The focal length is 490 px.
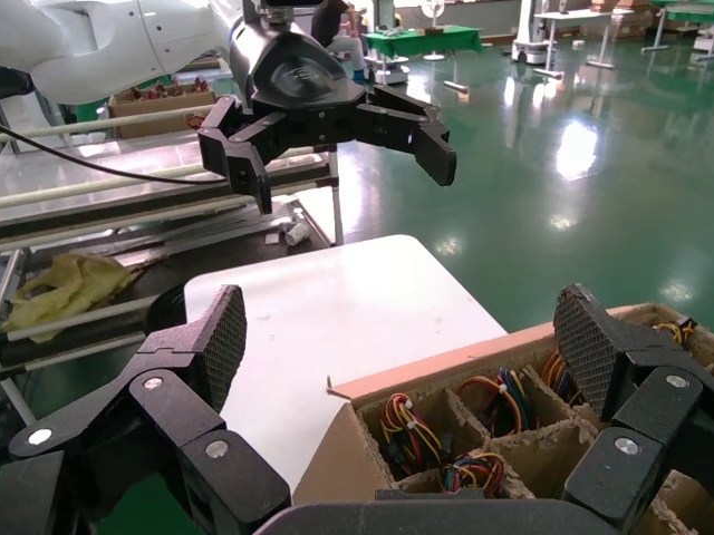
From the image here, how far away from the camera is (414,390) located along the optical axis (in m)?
0.448

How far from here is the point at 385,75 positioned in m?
5.435

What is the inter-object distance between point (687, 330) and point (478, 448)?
0.287 metres

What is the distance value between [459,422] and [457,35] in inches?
208.14

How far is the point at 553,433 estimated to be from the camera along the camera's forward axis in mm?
421

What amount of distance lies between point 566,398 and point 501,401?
0.073 metres

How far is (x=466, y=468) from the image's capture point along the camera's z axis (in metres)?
0.365

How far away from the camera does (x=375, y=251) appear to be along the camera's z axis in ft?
3.700

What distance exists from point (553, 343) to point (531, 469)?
13.3 cm

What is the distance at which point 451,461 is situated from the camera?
0.417 m

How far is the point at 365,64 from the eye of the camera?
559.2 centimetres

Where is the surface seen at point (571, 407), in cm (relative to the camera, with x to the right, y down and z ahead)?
(20.2, 13.2, 45.0)

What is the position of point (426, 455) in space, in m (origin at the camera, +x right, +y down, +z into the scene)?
(0.057, 0.153, 0.391)

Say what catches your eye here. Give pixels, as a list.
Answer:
- white table [338,322]

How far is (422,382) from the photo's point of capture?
450 mm
